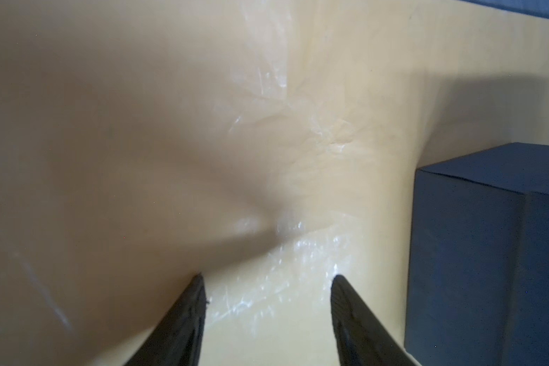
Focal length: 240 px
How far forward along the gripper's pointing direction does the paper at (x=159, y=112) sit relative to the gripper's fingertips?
It's 1.6 centimeters.
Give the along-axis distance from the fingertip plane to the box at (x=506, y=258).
1.4 centimeters along the approach axis.
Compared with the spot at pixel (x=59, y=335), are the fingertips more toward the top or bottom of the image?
The fingertips are nearer the top of the image than the spot at pixel (x=59, y=335).
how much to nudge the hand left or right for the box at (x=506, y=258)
Should be 10.9 centimeters to the right.
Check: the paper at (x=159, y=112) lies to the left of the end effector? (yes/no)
Yes
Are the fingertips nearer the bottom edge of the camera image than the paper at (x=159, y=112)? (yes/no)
Yes.
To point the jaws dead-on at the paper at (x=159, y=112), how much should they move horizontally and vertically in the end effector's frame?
You'd move 3.8 centimeters to the left and 6.3 centimeters up.
